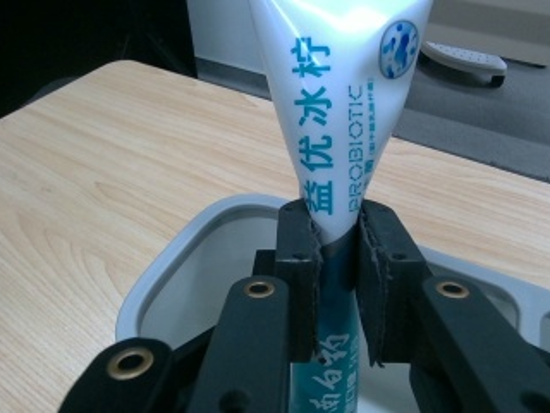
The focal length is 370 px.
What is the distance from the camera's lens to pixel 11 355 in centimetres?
22.6

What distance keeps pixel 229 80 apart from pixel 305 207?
1.61m

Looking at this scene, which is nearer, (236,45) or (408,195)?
(408,195)

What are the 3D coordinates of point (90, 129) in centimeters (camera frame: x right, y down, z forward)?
(-18.2, -7.6, 38.2)

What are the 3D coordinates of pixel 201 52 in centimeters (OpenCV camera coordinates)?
(-31.5, -67.2, 165.0)

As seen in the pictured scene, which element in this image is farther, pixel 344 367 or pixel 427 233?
pixel 427 233

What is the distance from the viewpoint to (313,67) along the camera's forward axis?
0.07m

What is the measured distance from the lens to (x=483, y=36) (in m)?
1.07

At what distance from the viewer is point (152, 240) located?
0.28 metres

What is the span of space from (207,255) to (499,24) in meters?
1.24

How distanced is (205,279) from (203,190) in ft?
0.57

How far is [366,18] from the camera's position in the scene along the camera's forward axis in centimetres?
7.0

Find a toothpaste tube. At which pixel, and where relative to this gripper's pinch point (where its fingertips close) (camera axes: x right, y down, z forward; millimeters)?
[336,104], offset (-4, -28, -35)

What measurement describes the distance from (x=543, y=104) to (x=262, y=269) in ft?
6.01

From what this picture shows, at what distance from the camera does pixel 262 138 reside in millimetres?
363

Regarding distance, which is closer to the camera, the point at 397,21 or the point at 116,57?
the point at 397,21

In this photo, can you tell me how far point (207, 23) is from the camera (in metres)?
1.53

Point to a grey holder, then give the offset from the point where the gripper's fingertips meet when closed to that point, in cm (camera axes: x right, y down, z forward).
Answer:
(186, 258), offset (-4.8, 1.3, 2.7)

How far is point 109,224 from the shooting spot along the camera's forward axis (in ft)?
0.96
